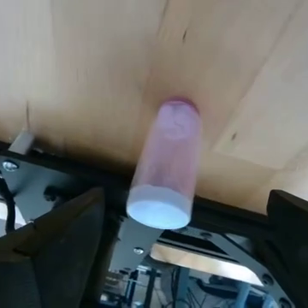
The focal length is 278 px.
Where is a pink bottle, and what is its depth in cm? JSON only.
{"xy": [165, 164], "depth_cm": 12.0}
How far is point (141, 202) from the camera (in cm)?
11.3
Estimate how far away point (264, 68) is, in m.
0.121
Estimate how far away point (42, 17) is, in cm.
12.1
